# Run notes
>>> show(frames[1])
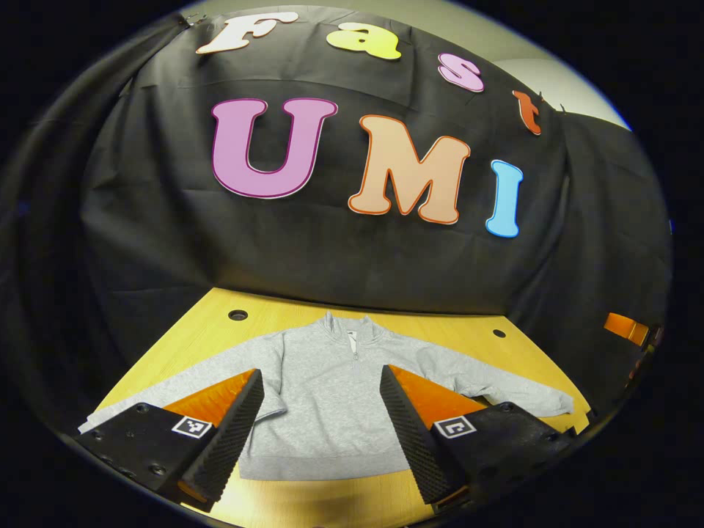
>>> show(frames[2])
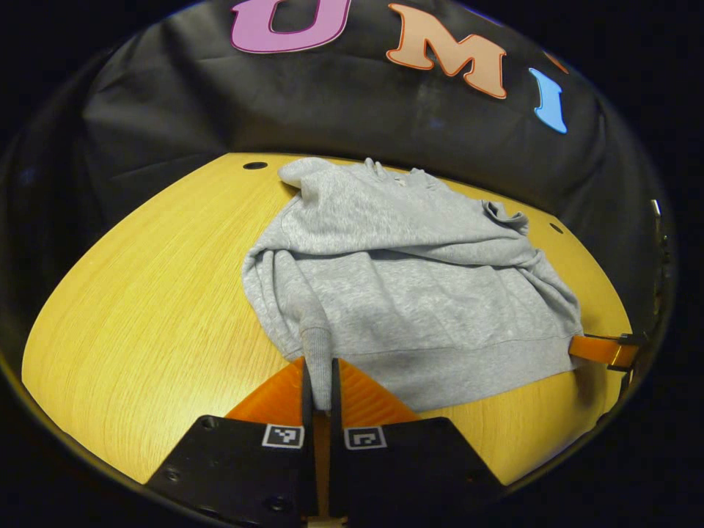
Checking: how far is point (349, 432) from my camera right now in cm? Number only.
6.4

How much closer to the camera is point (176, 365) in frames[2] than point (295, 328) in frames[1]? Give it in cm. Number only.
40.7

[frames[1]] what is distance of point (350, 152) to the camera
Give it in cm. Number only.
50.6

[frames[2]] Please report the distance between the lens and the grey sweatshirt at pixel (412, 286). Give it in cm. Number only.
21.2

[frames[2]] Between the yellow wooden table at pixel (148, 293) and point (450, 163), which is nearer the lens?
yellow wooden table at pixel (148, 293)

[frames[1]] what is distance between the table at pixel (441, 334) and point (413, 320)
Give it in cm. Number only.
10.1

